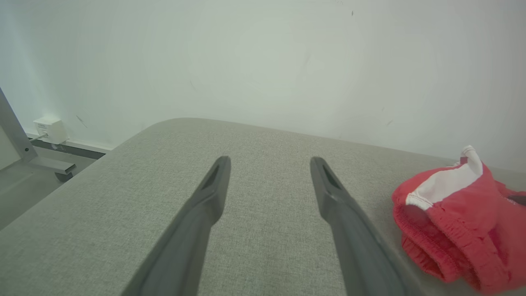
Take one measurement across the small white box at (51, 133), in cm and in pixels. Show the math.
Actual size ≈ 11.1 cm
Edges: (46, 117), (56, 144)
Size in the image = √((56 − 46)² + (144 − 117)²) = 29 px
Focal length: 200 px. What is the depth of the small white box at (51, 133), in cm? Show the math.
Depth = focal length × actual size ÷ size in the image = 200 × 11.1 ÷ 29 = 76.6 cm
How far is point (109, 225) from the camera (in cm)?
20.4
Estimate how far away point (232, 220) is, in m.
0.215
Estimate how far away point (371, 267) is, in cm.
5.6
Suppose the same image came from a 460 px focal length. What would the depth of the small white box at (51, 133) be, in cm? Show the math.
Depth = focal length × actual size ÷ size in the image = 460 × 11.1 ÷ 29 = 176.1 cm
